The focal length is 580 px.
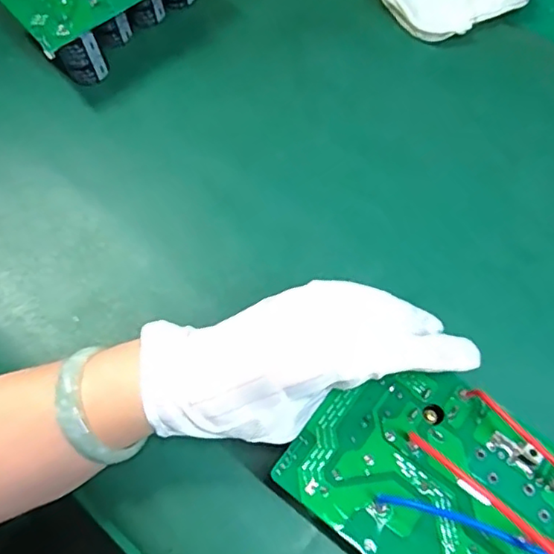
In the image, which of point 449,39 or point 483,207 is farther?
point 449,39

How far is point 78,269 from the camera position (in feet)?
1.42

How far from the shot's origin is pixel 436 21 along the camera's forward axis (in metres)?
0.50

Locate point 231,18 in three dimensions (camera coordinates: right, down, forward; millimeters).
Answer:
(-42, -237, 520)

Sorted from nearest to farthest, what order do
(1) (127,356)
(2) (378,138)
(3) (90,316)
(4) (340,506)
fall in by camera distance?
(4) (340,506) → (1) (127,356) → (3) (90,316) → (2) (378,138)

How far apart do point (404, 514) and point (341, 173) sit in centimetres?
25.7

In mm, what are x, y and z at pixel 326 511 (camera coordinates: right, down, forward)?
(26, 125, 311)

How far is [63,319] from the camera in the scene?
1.360 feet

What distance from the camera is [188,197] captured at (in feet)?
1.51

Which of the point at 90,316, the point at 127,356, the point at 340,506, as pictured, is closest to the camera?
the point at 340,506

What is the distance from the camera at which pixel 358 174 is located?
0.46 m

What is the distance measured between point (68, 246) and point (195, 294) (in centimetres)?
10.5

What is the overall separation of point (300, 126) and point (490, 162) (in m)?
0.16

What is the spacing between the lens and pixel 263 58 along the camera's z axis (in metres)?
0.50

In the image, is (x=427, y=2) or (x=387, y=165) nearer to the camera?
(x=387, y=165)

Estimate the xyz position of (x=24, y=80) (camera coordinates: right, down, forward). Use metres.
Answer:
(-0.219, -0.172, 0.500)

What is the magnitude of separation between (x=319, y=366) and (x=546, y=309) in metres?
0.20

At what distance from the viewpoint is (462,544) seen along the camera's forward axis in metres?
0.30

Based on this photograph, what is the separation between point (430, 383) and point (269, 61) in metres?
0.32

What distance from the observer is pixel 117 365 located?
0.34 metres

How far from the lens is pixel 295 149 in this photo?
18.42 inches

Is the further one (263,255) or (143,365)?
(263,255)
